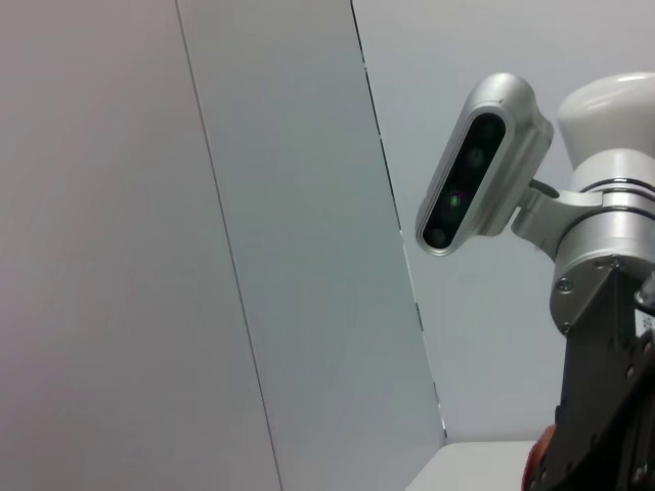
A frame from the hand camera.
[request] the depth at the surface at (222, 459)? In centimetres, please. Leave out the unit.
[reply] 55.7
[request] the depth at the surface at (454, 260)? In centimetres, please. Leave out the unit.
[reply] 91.7
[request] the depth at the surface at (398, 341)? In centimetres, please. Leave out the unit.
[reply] 88.9
